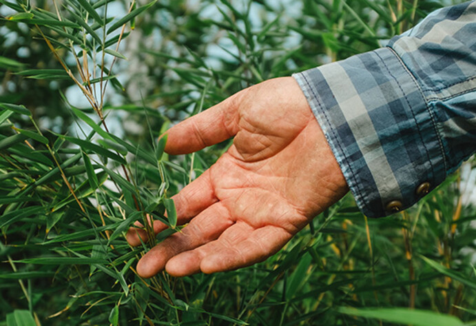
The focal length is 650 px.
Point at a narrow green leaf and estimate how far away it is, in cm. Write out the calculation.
Location: (61, 260)
Edges: (14, 260), (107, 262)
Size in the image = sqrt((107 - 14)^2 + (262 - 260)^2) = 93 px
True size ≈ 7.0 cm
Depth = focal length * true size / size in the image = 650 * 7.0 / 93 = 48.9 cm
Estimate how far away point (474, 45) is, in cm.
57.2
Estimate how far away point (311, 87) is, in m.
0.593
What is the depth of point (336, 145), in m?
0.576
